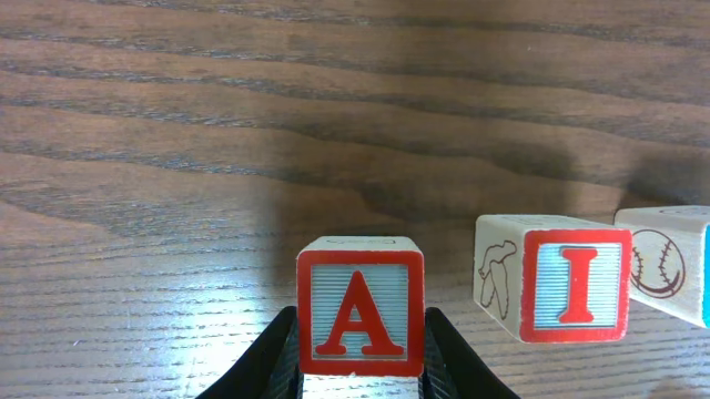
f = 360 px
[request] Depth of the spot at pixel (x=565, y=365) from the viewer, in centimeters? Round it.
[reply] The spot at pixel (x=565, y=365) sits about 13 cm away.
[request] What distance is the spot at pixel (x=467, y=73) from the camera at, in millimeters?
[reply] It's 116 mm away.
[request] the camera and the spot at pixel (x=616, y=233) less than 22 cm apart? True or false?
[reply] true
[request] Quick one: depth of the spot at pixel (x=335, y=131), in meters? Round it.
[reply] 0.11 m or so.
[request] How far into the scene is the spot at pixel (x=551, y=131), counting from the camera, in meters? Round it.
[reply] Somewhere near 0.12 m.
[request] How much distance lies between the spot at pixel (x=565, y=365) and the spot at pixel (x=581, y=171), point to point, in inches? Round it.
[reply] Roughly 3 in.
